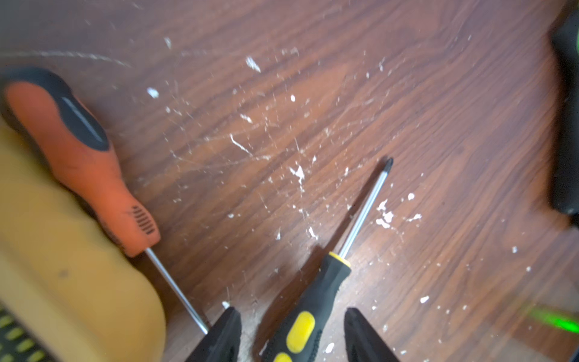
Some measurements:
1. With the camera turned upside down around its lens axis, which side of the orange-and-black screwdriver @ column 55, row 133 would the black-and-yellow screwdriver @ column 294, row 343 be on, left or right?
left
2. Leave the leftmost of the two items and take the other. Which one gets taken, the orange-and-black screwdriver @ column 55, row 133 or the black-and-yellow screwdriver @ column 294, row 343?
the black-and-yellow screwdriver
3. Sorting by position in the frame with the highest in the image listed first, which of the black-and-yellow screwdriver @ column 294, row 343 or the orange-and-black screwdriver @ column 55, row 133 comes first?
the orange-and-black screwdriver
